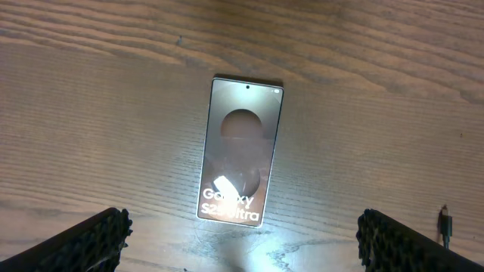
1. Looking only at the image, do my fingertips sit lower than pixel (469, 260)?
no
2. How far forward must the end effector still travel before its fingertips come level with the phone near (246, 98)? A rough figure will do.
about 0.18 m
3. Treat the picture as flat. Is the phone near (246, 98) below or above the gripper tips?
above
